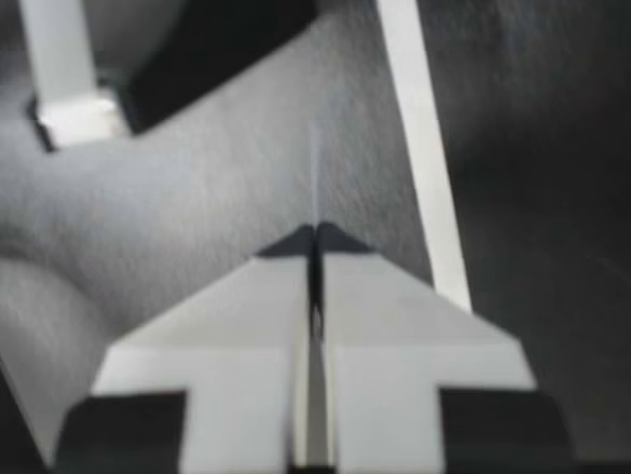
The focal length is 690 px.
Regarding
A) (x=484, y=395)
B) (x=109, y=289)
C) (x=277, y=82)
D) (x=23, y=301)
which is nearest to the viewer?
(x=484, y=395)

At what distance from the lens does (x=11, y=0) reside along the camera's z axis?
0.232 metres

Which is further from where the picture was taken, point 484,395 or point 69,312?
point 69,312

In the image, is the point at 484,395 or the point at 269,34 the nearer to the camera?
the point at 484,395

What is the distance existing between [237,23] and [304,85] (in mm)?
42

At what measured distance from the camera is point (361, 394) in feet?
0.202

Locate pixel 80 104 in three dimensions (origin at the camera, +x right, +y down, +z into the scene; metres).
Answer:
(-0.042, -0.024, 0.124)

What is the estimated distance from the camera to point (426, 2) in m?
0.140

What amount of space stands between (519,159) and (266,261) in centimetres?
6.7

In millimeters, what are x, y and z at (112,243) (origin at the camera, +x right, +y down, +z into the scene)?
(-76, 2, 256)

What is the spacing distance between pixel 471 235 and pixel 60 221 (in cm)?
18.1

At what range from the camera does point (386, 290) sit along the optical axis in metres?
0.085

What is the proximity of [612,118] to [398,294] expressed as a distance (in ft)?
0.223

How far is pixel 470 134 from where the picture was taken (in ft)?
0.479

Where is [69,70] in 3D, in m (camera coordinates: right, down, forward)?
(-0.044, -0.030, 0.124)

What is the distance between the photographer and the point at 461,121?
146 millimetres

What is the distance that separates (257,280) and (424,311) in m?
0.025

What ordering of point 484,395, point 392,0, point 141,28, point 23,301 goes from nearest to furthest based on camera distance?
1. point 484,395
2. point 141,28
3. point 392,0
4. point 23,301

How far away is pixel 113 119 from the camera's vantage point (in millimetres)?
123

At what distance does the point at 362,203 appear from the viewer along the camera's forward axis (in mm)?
172

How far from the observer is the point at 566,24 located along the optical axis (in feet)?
0.410

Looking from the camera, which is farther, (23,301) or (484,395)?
(23,301)

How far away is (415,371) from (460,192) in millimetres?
95
